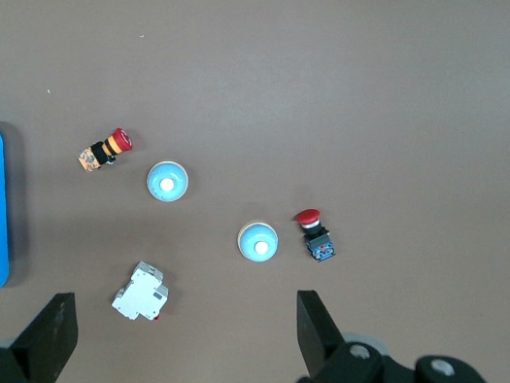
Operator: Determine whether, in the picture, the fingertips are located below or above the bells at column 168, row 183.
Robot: below
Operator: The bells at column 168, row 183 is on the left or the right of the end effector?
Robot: left
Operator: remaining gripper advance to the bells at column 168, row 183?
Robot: 0.40 m
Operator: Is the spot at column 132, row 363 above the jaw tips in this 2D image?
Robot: no
